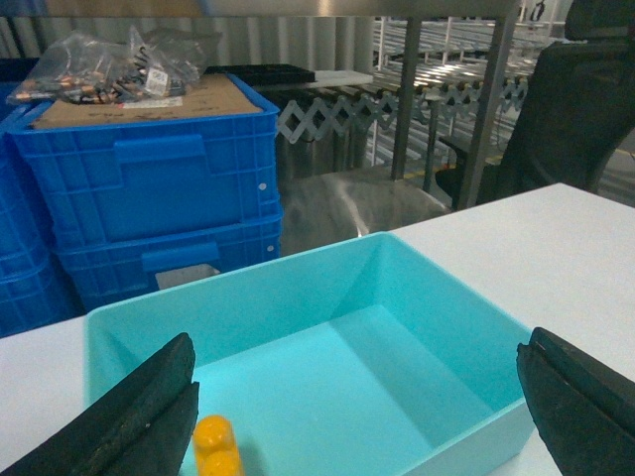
Operator: On which side, left or right, of the fingers is the yellow brick?
Robot: That's left.
Operator: Let me know the depth of the yellow brick. Give it in m.
Robot: Looks like 0.283 m.
Operator: Up-down offset from the TCP line to the yellow brick, per the wrist camera (m)?
Robot: 0.195 m down relative to the gripper axis.
